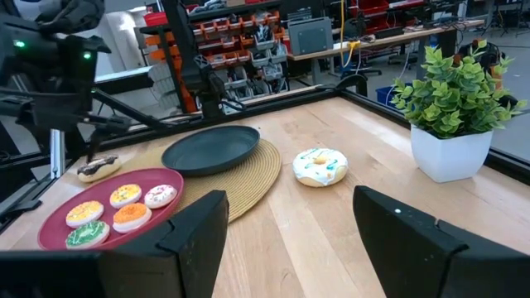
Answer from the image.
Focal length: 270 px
the white donut observed depth (inches): 15.3
the plant depth from viewpoint (inches): 12.0
real distance the white donut at (320,165) to the plant at (451,116) (inches): 6.7
